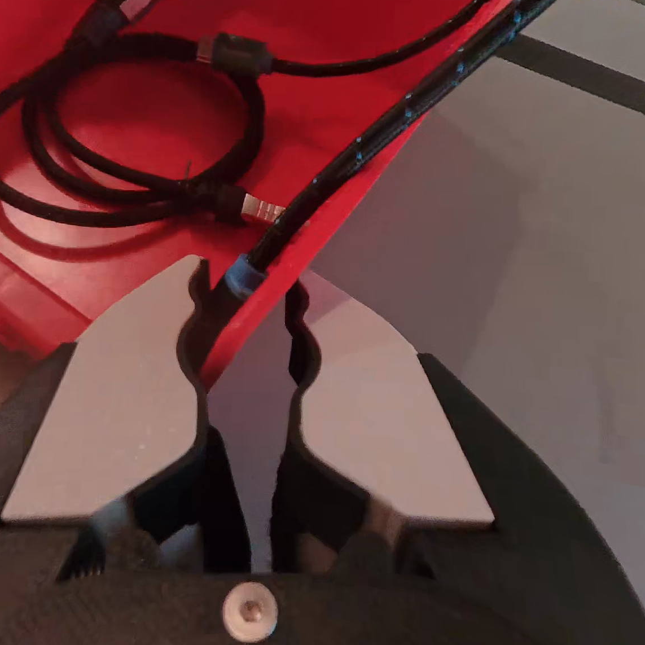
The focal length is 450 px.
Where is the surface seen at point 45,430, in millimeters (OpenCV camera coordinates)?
(-47, 18, 69)

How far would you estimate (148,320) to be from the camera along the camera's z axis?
0.097 m

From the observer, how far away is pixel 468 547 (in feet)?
0.217

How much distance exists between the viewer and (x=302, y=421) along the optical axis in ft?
0.259

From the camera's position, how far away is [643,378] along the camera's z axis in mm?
259

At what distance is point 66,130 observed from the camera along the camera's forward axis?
0.194m

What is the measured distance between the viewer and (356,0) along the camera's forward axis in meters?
0.263

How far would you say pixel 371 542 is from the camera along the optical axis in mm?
64

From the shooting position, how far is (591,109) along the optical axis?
1.200ft

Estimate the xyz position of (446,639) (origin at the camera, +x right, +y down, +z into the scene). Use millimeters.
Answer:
(12, 33, 53)

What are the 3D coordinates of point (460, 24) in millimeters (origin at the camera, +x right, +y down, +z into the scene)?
(54, -126, 196)

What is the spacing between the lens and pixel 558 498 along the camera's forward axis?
2.94 inches
